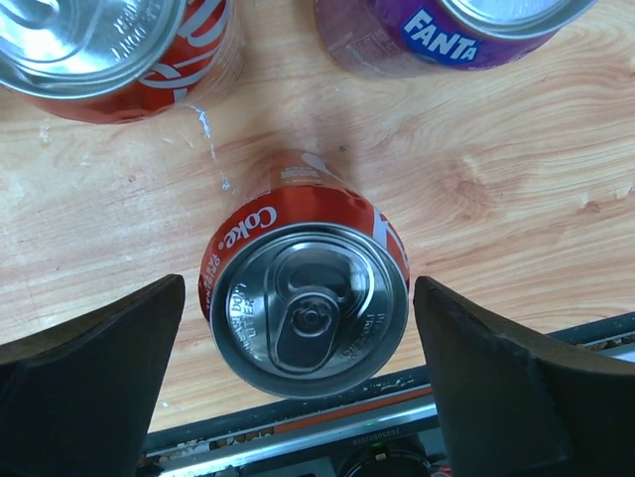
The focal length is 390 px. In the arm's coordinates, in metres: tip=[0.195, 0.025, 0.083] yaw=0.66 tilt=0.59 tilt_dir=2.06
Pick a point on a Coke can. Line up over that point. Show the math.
Coke can: at (309, 308)
Where the gripper would land: (297, 286)
Offset right in the picture ≈ 0.000 m
Offset up in the picture ≈ 0.013 m (measured in the arm's xy plane; from this camera angle, the point appears below the landing spot)
Picture right, in the arm's axes = (cos(yaw), sin(yaw)) = (cos(0.66), sin(0.66)) = (0.790, 0.613)
Picture up, in the arm's axes = (-sin(yaw), cos(yaw)) = (-0.613, 0.790)
Move = offset right × picture right + offset up × picture up = 0.000 × (0.790, 0.613) + 0.013 × (-0.613, 0.790) = (-0.008, 0.010) m
Goal = tip + move = (0.195, 0.025) + (-0.008, 0.010) = (0.187, 0.035) m
Length of the move = √((-0.008)² + 0.010²) = 0.013 m
Lined up before moving (within 0.02 m)? 0.013 < 0.02, so yes
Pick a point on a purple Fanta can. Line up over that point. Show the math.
Purple Fanta can: at (466, 25)
Where the gripper would land: (297, 286)
Offset right in the picture ≈ 0.037 m
Offset up in the picture ≈ 0.082 m
Picture right, in the arm's axes = (cos(yaw), sin(yaw)) = (cos(0.66), sin(0.66)) = (0.790, 0.613)
Picture up, in the arm's axes = (-sin(yaw), cos(yaw)) = (-0.613, 0.790)
Move = offset right × picture right + offset up × picture up = 0.037 × (0.790, 0.613) + 0.082 × (-0.613, 0.790) = (-0.021, 0.087) m
Goal = tip + move = (0.195, 0.025) + (-0.021, 0.087) = (0.174, 0.112) m
Length of the move = √((-0.021)² + 0.087²) = 0.089 m
Lined up before moving (within 0.02 m)? 0.089 ≥ 0.02, so no
